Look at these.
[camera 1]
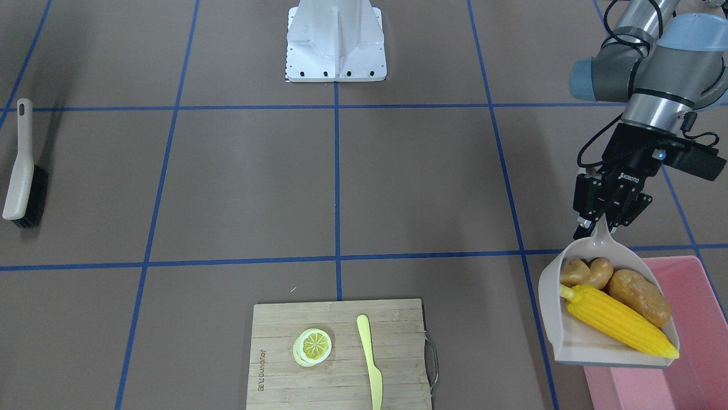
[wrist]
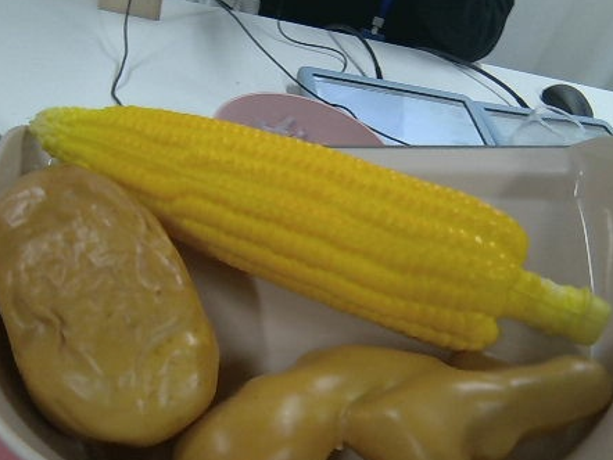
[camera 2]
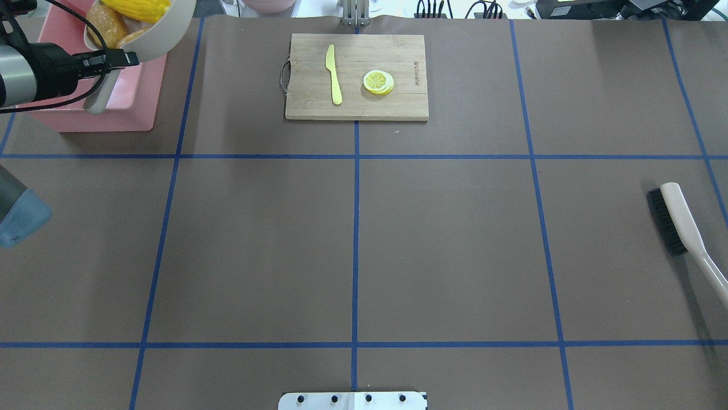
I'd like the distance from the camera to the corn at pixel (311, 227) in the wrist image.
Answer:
Around 0.186 m.
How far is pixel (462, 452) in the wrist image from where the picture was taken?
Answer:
Around 0.164 m.
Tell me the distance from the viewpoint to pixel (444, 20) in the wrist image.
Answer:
Around 1.129 m.
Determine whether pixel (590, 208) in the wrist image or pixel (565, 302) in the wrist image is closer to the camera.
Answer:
Pixel (565, 302) in the wrist image.
